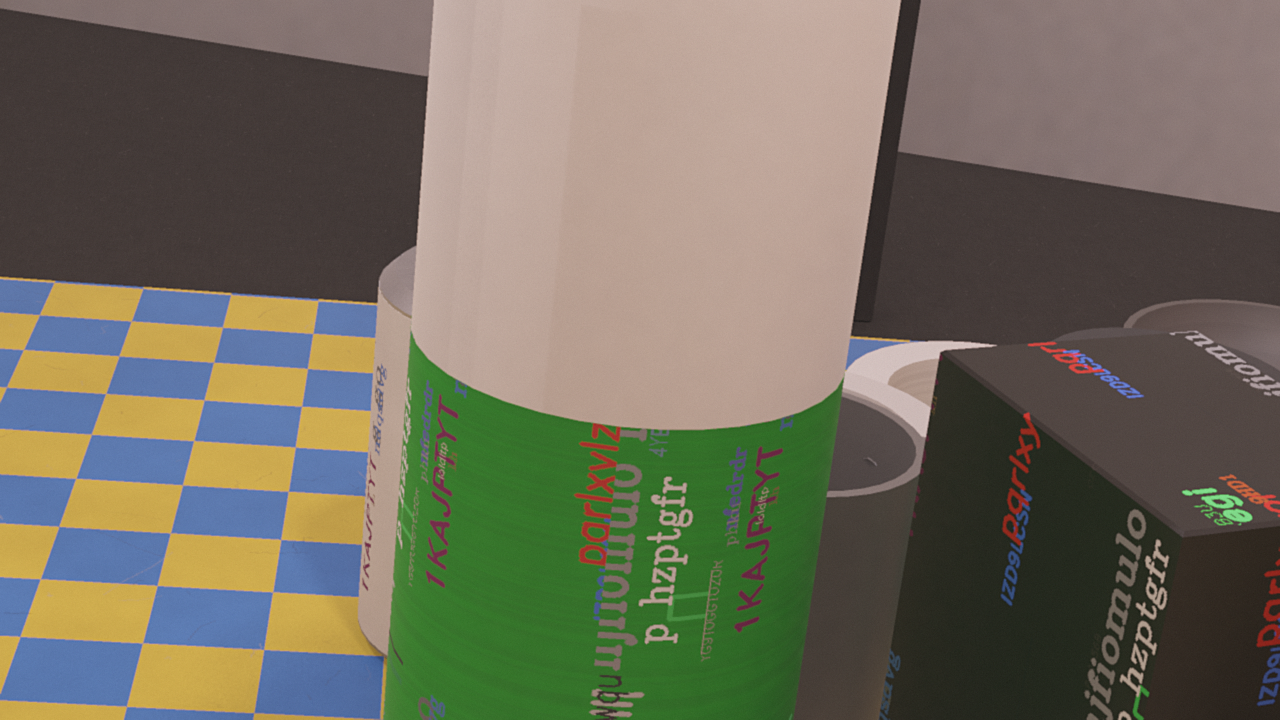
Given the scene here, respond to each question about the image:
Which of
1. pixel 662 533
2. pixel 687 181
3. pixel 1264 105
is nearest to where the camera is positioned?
pixel 687 181

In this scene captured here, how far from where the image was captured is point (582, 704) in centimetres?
44.4

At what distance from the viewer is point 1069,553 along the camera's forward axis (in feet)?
1.434

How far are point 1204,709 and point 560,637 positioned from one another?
0.398 feet

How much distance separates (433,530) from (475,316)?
48 mm

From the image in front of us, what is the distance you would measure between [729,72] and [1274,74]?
379.0 centimetres

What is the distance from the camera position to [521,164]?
0.410 metres

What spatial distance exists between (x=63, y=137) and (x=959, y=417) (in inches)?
136.42

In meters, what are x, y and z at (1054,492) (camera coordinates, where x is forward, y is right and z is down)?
(0.440, 0.080, 0.025)

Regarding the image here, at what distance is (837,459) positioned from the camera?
61.1 centimetres

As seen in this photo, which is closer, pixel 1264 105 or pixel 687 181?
pixel 687 181

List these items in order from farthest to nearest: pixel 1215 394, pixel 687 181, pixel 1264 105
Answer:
pixel 1264 105 → pixel 1215 394 → pixel 687 181

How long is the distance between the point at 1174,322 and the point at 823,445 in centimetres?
47.5

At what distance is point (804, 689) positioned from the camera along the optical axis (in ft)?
1.863

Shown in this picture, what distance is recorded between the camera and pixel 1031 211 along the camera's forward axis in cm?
393.6

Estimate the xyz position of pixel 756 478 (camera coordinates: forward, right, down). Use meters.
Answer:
(0.435, 0.022, 0.023)

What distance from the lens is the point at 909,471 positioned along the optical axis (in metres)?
0.566

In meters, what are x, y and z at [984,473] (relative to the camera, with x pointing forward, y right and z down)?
(0.463, 0.070, 0.023)

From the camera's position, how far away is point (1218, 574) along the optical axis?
412 millimetres

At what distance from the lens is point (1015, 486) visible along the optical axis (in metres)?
0.453

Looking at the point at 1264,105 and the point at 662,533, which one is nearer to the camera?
the point at 662,533

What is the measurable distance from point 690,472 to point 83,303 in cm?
48.1
